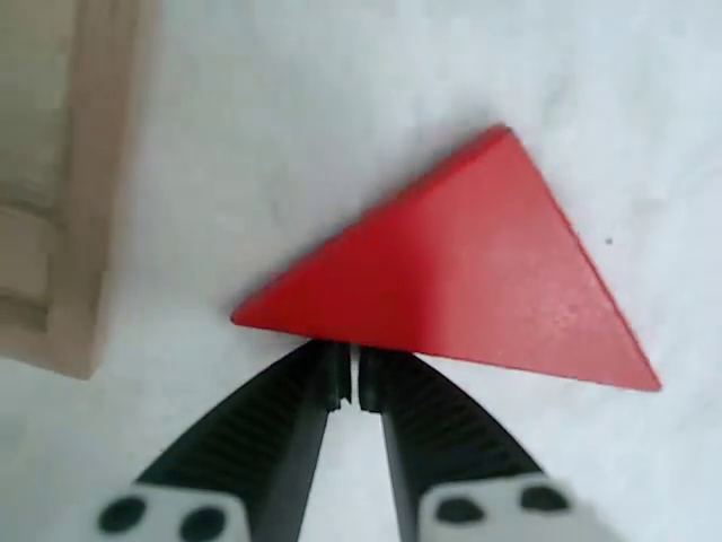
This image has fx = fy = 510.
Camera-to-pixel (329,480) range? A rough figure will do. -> 0.14 m
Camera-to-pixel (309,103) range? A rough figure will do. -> 0.10 m
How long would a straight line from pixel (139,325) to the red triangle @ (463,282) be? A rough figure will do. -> 0.08 m
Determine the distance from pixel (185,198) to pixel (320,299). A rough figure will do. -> 0.04 m
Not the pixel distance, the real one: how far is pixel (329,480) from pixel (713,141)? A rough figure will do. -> 0.12 m
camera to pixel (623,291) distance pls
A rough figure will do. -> 0.12 m
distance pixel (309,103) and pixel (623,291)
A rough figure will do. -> 0.08 m
